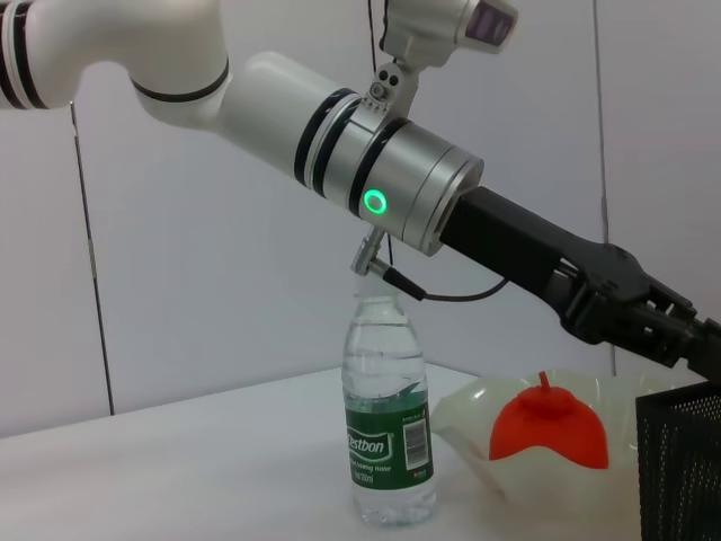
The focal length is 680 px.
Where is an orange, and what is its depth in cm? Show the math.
Pixel: (549, 431)
Edge pixels: (500, 414), (602, 423)
Span in pixels = sqrt((602 - 500)^2 + (423 - 414)^2) = 102 px
Real span ≈ 7.3 cm
Depth = focal length * real span / span in pixels = 680 * 7.3 / 102 = 48.7 cm
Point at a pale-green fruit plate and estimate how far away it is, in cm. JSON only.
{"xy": [478, 428], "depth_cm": 54.9}
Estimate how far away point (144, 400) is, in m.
0.84
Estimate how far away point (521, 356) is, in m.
0.77
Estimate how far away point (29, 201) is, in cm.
77.3
